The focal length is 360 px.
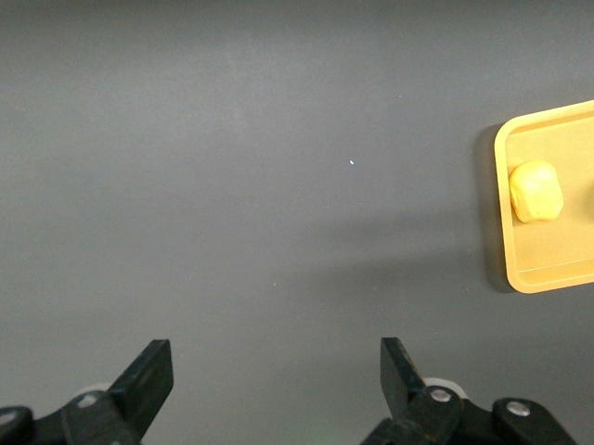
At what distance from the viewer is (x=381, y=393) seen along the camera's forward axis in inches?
24.15

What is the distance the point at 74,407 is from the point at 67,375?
659 millimetres

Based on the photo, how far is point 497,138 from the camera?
1.621 feet

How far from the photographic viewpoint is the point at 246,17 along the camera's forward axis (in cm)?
49.4

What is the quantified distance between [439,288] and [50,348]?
2.173 ft

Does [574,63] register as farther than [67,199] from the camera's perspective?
No

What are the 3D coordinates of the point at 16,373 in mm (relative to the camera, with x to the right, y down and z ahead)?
(-498, 258, 627)

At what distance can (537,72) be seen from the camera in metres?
0.498

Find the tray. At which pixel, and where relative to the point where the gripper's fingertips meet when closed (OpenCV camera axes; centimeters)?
(510, 268), offset (32.6, 0.1, 37.0)

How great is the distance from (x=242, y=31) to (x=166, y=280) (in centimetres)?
39.3

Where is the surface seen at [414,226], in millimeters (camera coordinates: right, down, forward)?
(175, 0, 550)

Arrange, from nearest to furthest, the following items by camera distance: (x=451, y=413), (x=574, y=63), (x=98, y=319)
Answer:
(x=451, y=413), (x=574, y=63), (x=98, y=319)

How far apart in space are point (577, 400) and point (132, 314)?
0.763 meters

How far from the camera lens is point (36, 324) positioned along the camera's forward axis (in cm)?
60.5

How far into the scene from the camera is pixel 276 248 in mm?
564

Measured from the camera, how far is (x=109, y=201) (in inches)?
21.85

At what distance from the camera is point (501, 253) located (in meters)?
0.556

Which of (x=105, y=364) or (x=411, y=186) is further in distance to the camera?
(x=105, y=364)
